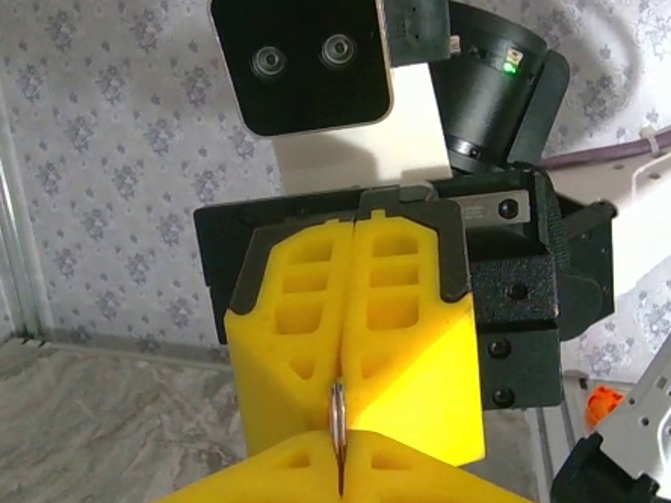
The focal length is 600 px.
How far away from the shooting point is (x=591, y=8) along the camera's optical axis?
1.970 ft

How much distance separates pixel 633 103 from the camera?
2.060 ft

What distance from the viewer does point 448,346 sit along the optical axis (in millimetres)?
106

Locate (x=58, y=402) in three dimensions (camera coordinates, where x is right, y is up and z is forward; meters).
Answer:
(-0.340, -0.185, 0.721)

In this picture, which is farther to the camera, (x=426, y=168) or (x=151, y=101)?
(x=151, y=101)

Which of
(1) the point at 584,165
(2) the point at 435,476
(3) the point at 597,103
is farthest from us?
(3) the point at 597,103

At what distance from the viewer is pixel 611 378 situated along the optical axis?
760 mm

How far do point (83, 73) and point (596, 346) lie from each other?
0.73 m

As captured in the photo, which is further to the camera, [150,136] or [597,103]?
[150,136]

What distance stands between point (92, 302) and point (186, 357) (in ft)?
0.54

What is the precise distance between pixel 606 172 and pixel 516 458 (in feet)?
1.41

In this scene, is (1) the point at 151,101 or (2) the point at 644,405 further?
(1) the point at 151,101

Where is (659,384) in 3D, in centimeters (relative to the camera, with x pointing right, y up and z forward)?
(22.7, -9.3, 41.4)

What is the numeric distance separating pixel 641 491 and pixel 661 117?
15.93 inches

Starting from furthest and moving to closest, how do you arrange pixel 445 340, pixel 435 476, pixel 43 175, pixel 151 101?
pixel 43 175, pixel 151 101, pixel 445 340, pixel 435 476

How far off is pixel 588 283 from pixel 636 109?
17.79 inches

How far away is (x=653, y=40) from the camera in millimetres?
600

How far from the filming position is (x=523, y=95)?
233mm

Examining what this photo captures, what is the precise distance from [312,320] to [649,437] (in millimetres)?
381

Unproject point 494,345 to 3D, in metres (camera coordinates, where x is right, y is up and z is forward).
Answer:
(0.045, -0.026, 0.169)

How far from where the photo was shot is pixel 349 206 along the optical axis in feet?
0.54

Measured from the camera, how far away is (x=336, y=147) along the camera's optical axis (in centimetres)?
17.2

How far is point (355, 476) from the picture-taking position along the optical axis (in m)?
0.07
